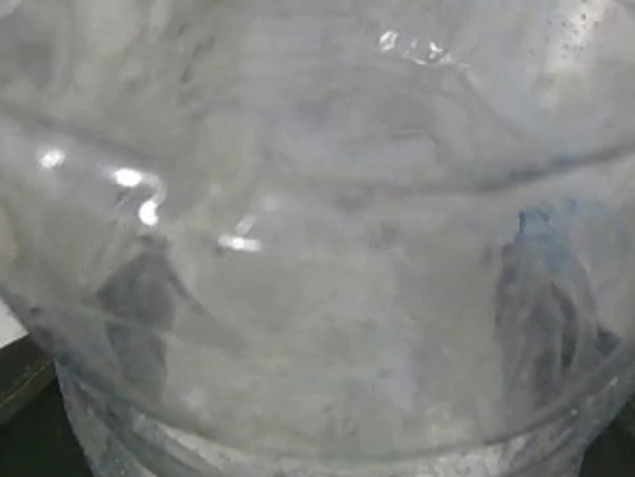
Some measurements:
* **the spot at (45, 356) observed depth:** 0.104 m
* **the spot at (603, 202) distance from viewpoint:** 0.248 m
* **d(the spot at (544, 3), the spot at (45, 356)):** 0.208 m
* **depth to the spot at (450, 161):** 0.256 m
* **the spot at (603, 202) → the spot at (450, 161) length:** 0.048 m
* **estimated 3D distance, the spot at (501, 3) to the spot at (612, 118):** 0.052 m
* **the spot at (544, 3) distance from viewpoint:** 0.260 m
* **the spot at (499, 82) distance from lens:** 0.259 m
